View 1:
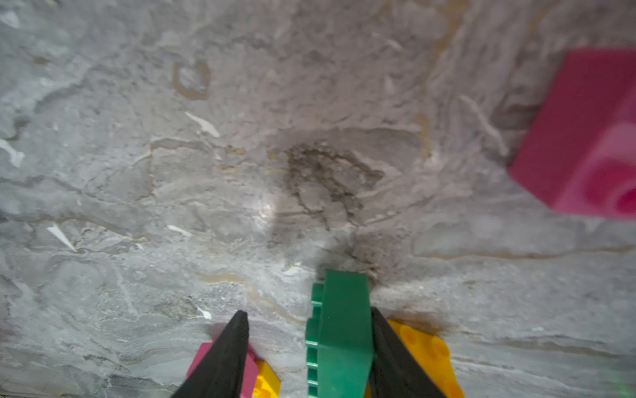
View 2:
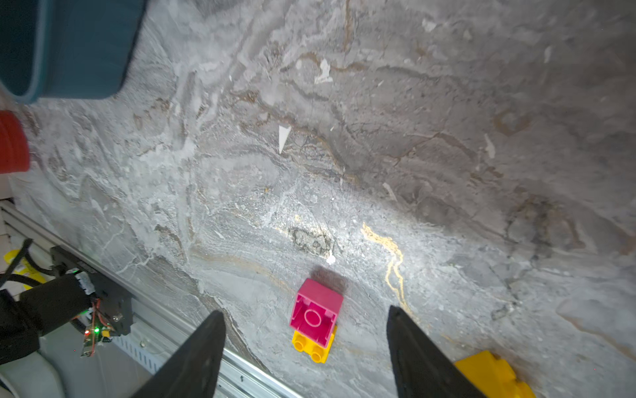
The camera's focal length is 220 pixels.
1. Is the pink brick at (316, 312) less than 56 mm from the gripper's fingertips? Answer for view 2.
Nope.
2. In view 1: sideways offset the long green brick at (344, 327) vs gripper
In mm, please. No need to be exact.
Probably 16 mm right.
